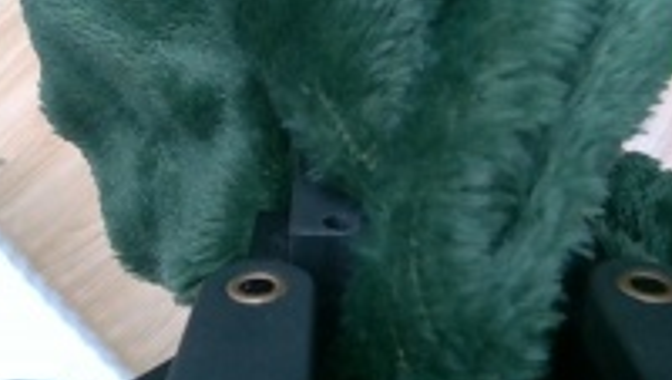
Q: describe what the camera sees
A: A dark green, furry plush item fills most of the view over a light wood-look surface, with two dark gripper fingers with brass-coloured eyelets at the bottom.
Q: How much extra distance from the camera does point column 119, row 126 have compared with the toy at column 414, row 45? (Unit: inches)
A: about 1.9 in
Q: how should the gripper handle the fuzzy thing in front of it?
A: Squeeze it gently and lift slowly, since it's soft and will deform in the grip.
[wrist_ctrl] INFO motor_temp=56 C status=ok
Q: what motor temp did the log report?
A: The log reported a motor temp of 56 C.
